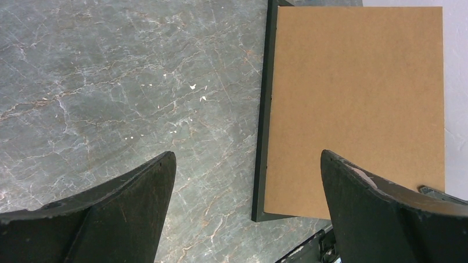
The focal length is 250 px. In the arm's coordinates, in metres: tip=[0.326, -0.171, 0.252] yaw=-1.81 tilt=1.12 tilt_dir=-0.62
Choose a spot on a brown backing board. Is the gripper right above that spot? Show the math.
Brown backing board: at (356, 106)
Spot straight below the gripper: (141, 153)
Gap right in the image ≈ 0.333 m
Gap up in the image ≈ 0.082 m
Image right, in the arm's axes = (cos(yaw), sin(yaw)) = (cos(-1.81), sin(-1.81)) = (-0.237, -0.972)
Image up, in the arm's axes = (-sin(yaw), cos(yaw)) = (0.972, -0.237)
Move = gap right × image right + gap up × image up = 0.333 × (-0.237, -0.972) + 0.082 × (0.972, -0.237) = (0.001, -0.343) m
Target = tip + move = (0.326, -0.171) + (0.001, -0.343) = (0.327, -0.514) m
Length of the move = √(0.001² + (-0.343)²) = 0.343 m
Lined up (within 0.02 m)? 0.343 ≥ 0.02, so no
